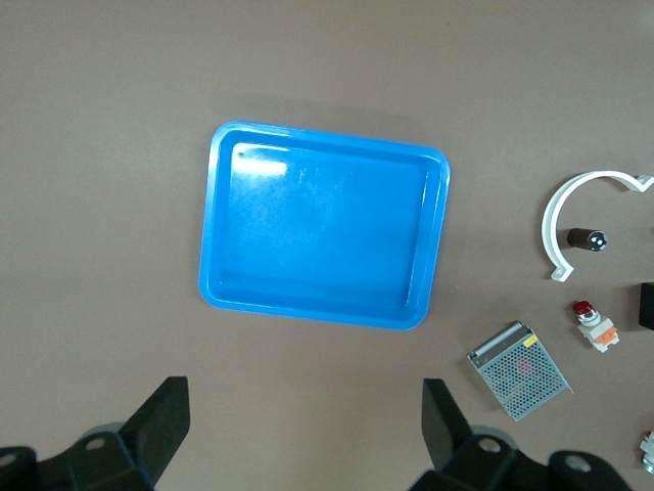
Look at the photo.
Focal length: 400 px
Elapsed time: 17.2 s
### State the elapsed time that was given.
The elapsed time is 17.2 s.

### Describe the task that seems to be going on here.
A robot seems to be set up to pick up the scattered parts and put them in the tray.

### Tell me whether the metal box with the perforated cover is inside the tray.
No, the perforated metal box is outside the tray, on the surface.

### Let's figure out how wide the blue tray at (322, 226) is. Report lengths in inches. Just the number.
13.2

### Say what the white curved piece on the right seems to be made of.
It seems to be made of plastic.

